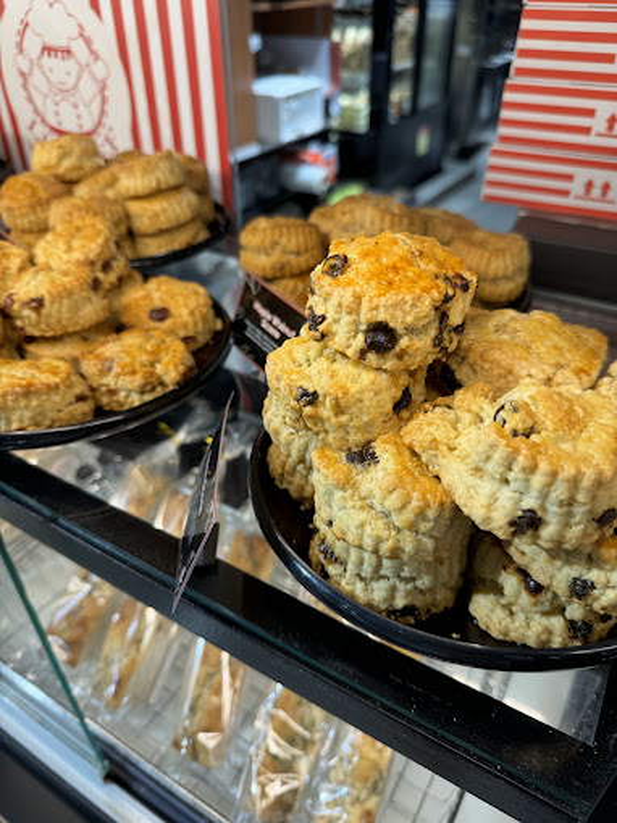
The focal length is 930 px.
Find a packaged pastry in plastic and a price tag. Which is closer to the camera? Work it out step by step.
Packaged pastry in plastic: at (209, 704), depth ≈ 64.1 cm
Price tag: at (264, 321), depth ≈ 51.5 cm
Comparison: 51.5 < 64.1
Closer to the camera: price tag
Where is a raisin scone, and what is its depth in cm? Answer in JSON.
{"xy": [390, 300], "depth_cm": 39.6}
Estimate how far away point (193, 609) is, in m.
0.47
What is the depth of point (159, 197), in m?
0.71
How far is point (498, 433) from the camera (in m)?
0.37
